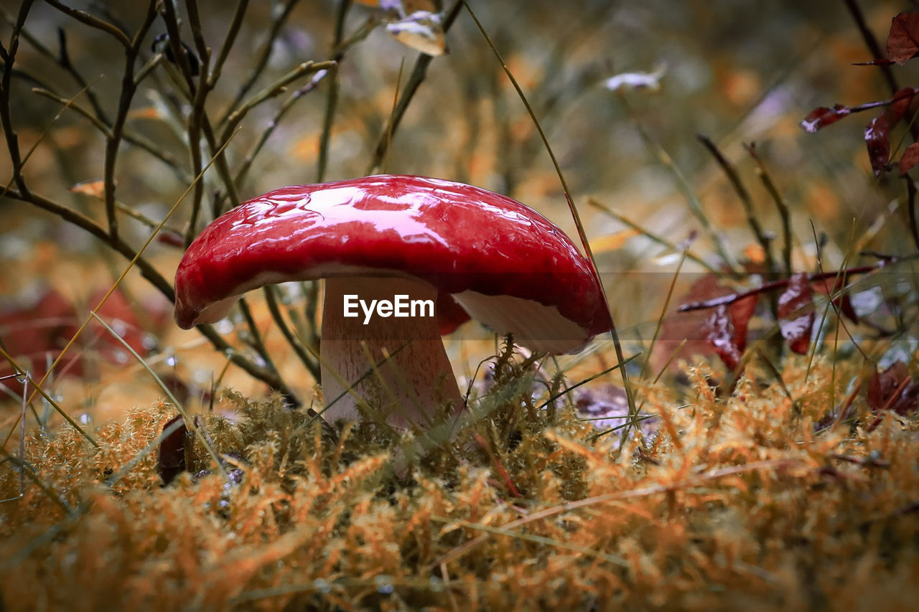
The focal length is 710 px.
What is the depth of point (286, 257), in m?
0.118
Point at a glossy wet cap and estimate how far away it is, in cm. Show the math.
Pixel: (400, 245)
Endpoints: (197, 237), (591, 270)
Size in the image = sqrt((591 - 197)**2 + (270 - 237)**2) = 395 px
Real size ~ 6.9 cm
Distance = focal length * real size / size in the image = 710 * 6.9 / 395 = 12.4 cm
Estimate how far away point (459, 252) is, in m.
0.120
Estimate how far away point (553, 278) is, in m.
0.129
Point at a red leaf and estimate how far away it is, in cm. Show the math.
Pixel: (797, 313)
Endpoints: (796, 352), (797, 274)
Size in the image = sqrt((797 - 796)**2 + (352 - 274)**2) = 78 px
Real size ~ 1.7 cm
Distance = focal length * real size / size in the image = 710 * 1.7 / 78 = 15.5 cm
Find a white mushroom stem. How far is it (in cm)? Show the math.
Pixel: (370, 349)
Endpoints: (340, 277), (425, 427)
Size in the image = sqrt((425 - 340)**2 + (427 - 277)**2) = 172 px
Real size ~ 3.7 cm
Distance = focal length * real size / size in the image = 710 * 3.7 / 172 = 15.3 cm
